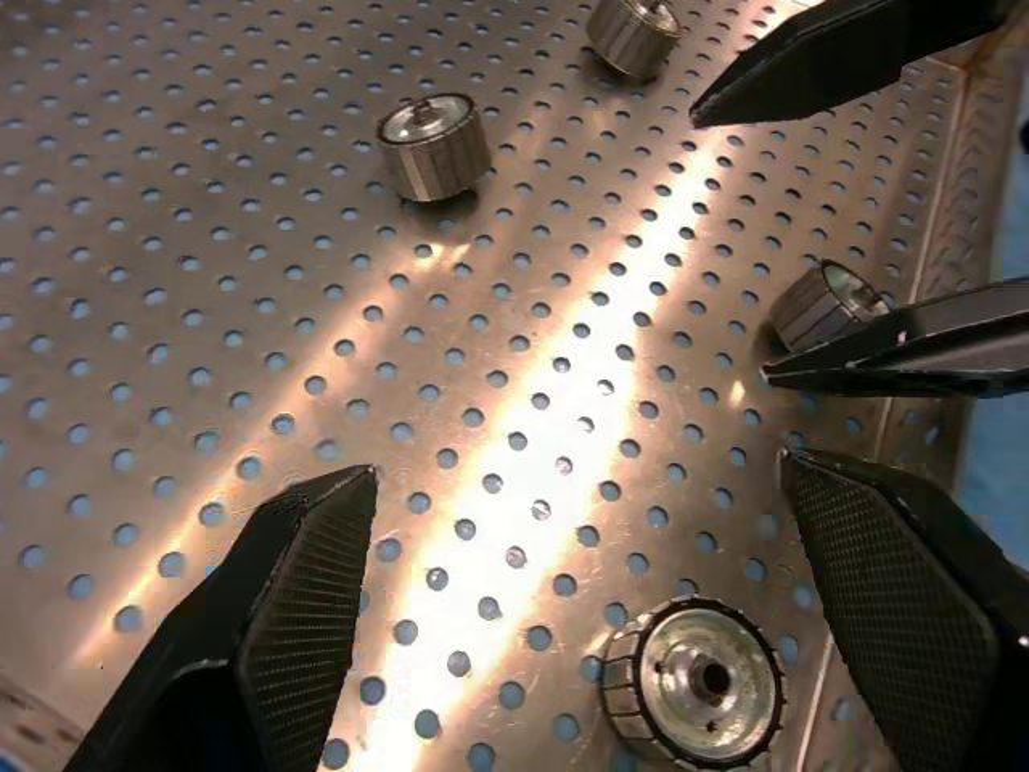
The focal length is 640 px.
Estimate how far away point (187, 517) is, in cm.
20.4
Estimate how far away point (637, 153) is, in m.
0.31
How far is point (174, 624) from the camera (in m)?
0.07
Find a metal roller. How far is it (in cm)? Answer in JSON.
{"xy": [434, 145], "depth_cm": 24.7}
